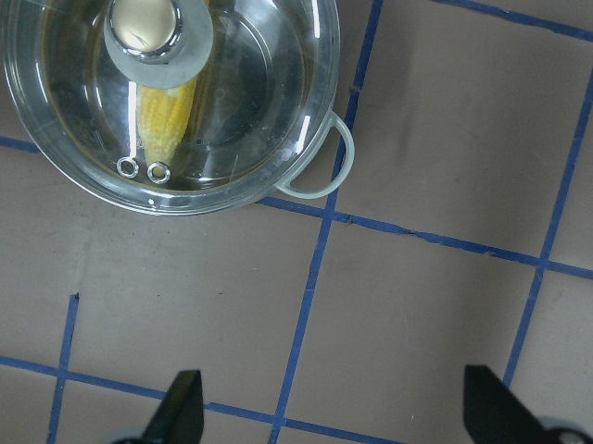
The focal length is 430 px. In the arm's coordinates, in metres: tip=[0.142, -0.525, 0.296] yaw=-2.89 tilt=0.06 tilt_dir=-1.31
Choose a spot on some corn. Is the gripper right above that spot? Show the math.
Corn: at (163, 111)
Where the gripper would land: (311, 261)
Offset right in the picture ≈ -0.123 m
Offset up in the picture ≈ 0.142 m
Picture right, in the arm's axes = (cos(yaw), sin(yaw)) = (cos(-2.89), sin(-2.89)) = (-0.969, -0.249)
Picture up, in the arm's axes = (-sin(yaw), cos(yaw)) = (0.249, -0.969)
Move = offset right × picture right + offset up × picture up = -0.123 × (-0.969, -0.249) + 0.142 × (0.249, -0.969) = (0.155, -0.107) m
Goal = tip + move = (0.142, -0.525) + (0.155, -0.107) = (0.297, -0.632) m
Distance to move = √(0.155² + (-0.107)²) = 0.188 m
Lined up (within 0.02 m)? 0.188 ≥ 0.02, so no
